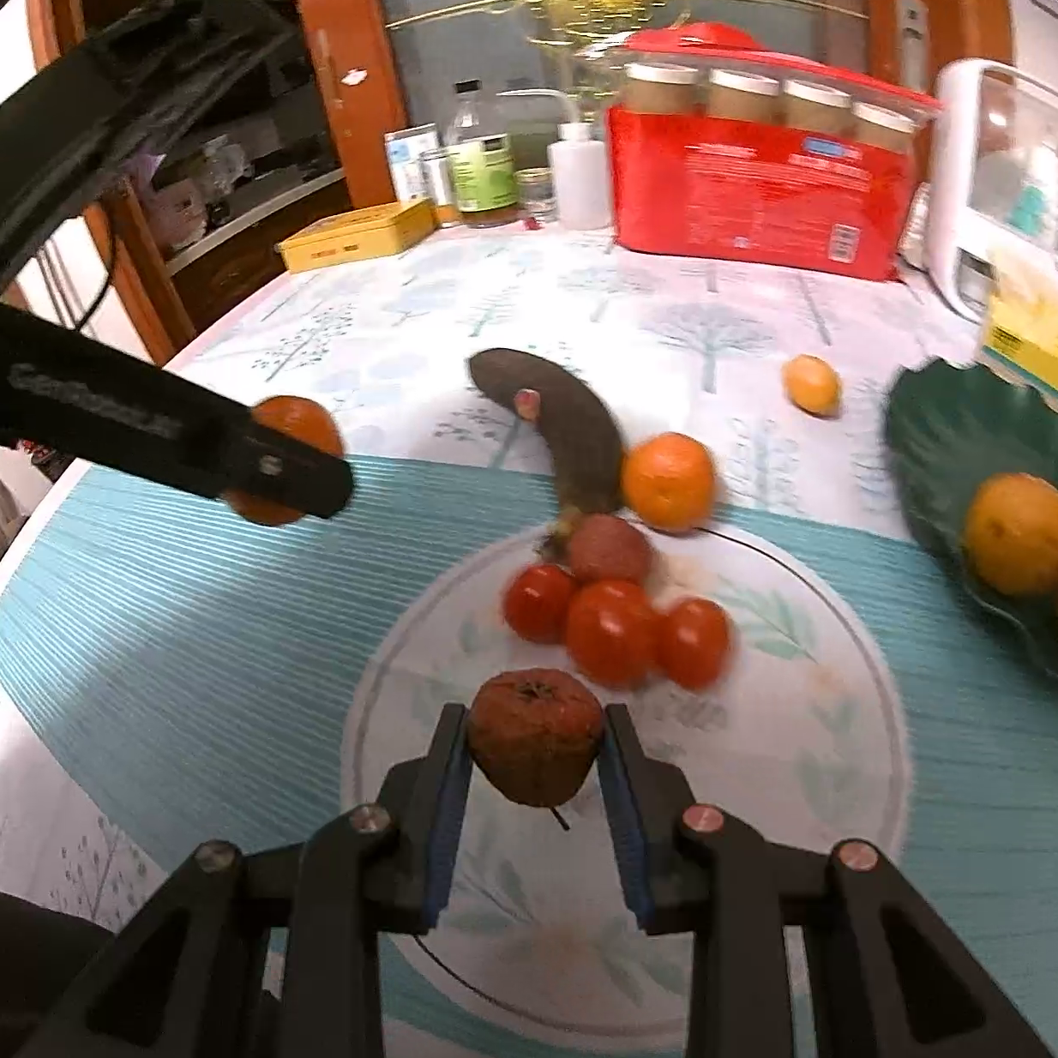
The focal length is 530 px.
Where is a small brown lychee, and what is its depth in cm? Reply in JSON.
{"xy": [536, 736], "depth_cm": 10.0}
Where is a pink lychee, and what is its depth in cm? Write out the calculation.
Pixel: (608, 548)
Opposite edges: (564, 546), (655, 554)
Size in pixels = √((655 − 564)² + (554 − 546)²) = 91 px
Real size ≈ 3.2 cm
Distance from the camera = focal length × real size ÷ size in pixels = 530 × 3.2 ÷ 91 = 18.6 cm
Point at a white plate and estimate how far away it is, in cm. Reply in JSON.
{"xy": [831, 748], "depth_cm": 15.3}
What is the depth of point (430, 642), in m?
0.20
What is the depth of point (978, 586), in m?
0.16
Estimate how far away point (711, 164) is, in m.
0.31
